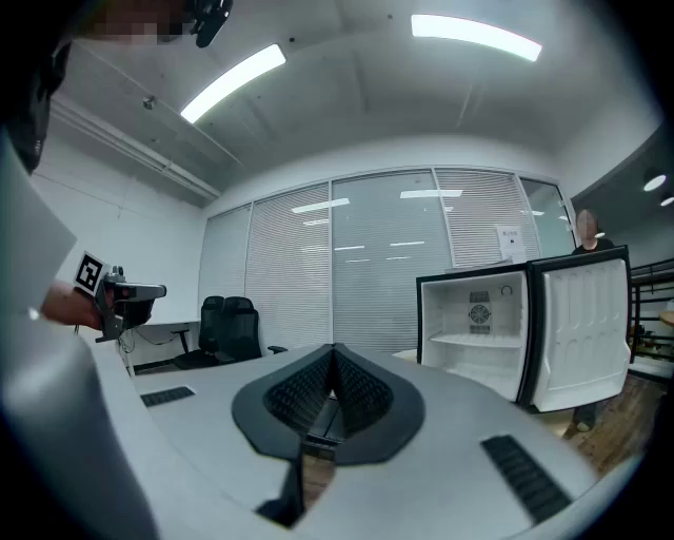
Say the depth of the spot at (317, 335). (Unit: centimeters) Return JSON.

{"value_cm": 143.8}

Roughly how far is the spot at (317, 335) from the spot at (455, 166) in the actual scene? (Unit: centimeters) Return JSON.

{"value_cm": 223.9}

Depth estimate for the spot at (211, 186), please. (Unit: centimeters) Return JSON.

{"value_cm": 220.8}

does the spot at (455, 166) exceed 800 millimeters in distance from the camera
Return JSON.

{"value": true}

